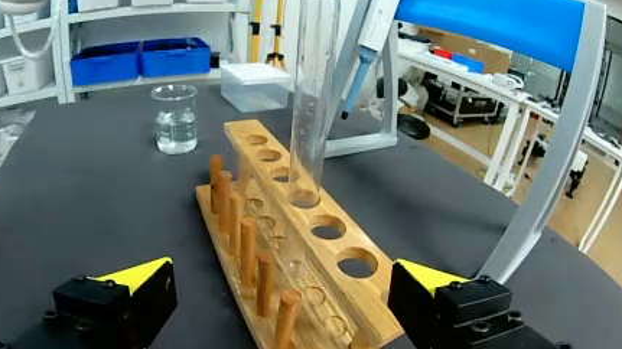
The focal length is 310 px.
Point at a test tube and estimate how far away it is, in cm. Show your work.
Pixel: (312, 114)
Opposite edges: (295, 99), (331, 101)
Apparent span = √((331 − 295)² + (101 − 99)²) = 36 px
Actual span ≈ 1.9 cm
Depth = focal length × actual span ÷ apparent span = 310 × 1.9 ÷ 36 = 16.4 cm
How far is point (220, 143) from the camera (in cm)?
44.5
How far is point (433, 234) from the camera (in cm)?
29.3
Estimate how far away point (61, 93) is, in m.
1.41
